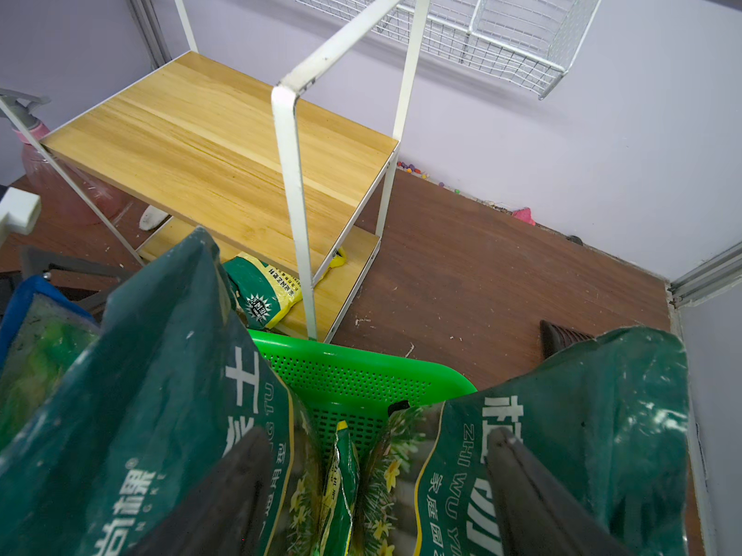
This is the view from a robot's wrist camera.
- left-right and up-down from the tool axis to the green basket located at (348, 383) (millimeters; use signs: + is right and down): -36, 189
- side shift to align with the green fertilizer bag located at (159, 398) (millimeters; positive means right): -80
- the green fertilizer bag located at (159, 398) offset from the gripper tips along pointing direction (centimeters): 1.9
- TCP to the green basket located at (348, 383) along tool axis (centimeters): 21.3
